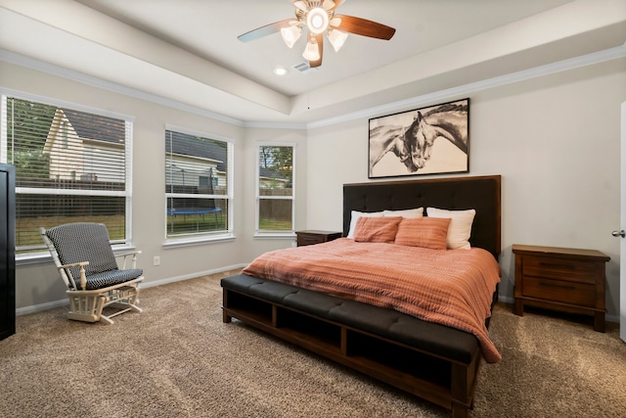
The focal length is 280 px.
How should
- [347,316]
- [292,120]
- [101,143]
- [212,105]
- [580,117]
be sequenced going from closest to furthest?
[347,316], [580,117], [101,143], [212,105], [292,120]

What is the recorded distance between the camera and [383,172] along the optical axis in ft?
13.7

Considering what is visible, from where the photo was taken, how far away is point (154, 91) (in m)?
3.68

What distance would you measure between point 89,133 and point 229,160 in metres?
1.94

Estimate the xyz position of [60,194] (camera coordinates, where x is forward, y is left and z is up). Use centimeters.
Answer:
(315, 281, 16)

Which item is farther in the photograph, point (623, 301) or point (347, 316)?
point (623, 301)

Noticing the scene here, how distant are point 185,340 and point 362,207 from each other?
9.44ft

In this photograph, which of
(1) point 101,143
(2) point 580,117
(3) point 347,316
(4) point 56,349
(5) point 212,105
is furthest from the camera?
(5) point 212,105

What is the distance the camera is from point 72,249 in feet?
9.22

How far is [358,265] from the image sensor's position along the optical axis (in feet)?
7.07

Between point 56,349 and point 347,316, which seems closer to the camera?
point 347,316

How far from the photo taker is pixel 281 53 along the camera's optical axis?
3.21 meters

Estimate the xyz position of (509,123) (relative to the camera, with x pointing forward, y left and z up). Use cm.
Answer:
(325, -225, 98)

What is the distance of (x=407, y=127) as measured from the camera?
13.0 ft

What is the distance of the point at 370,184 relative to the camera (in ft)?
13.9

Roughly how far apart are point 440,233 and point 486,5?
2.13 metres

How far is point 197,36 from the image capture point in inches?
114

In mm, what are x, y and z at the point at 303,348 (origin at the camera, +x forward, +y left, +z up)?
(2121, 69, -1039)

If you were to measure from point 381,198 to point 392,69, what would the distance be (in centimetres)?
166

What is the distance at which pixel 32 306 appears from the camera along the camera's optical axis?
2904 mm

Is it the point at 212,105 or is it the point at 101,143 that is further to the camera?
the point at 212,105

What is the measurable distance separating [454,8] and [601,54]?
1.60m

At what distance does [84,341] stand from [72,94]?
264 centimetres
